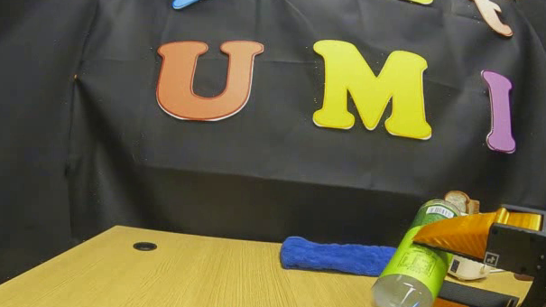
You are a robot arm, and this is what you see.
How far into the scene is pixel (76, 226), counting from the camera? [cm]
About 71.7 centimeters.

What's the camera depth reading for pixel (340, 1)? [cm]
Approximately 82.3 centimeters.

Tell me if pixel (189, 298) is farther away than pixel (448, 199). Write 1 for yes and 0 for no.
0

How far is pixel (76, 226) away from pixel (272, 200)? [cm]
The distance is about 61.6 centimeters.

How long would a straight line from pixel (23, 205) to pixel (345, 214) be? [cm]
Around 88.6 centimeters, point to point.

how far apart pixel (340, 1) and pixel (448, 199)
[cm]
I'd say 73.7 centimeters.

